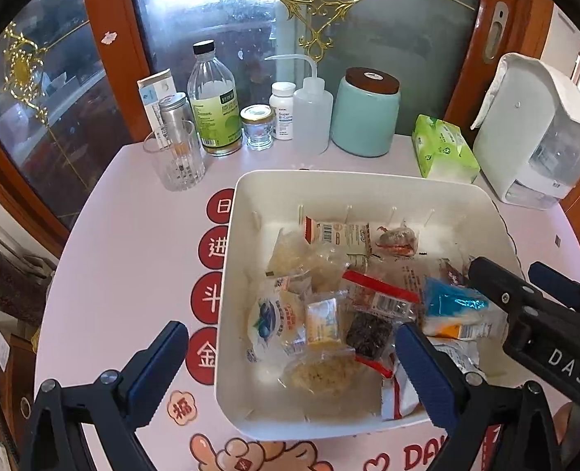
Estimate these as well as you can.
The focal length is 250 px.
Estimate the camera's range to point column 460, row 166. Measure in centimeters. about 33.7 cm
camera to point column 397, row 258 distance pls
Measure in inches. about 10.2 in
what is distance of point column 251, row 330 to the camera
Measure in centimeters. about 21.7 cm
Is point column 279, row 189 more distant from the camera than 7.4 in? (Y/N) Y
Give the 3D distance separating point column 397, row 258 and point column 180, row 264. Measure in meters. about 0.259 m
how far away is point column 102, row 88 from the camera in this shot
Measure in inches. about 15.2 in
